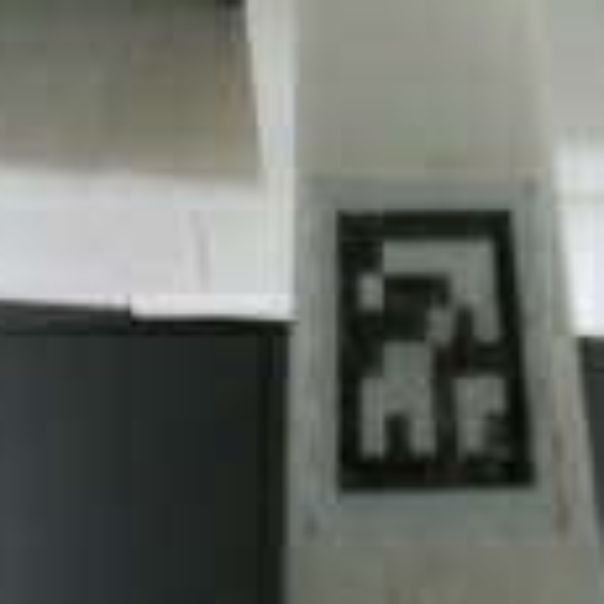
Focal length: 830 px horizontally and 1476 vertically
Between the spot at (375,34) and the spot at (18,28), the nearer to the camera turns out to be the spot at (375,34).
The image puts the spot at (160,328) at a depth of 219 mm.
Taking depth into account, the spot at (160,328) and the spot at (18,28) are 61 mm apart.
Of the spot at (333,13) and the spot at (144,112), the camera is closer to the spot at (333,13).
Relative to the camera, the spot at (128,249) sits at a depth of 161 mm.
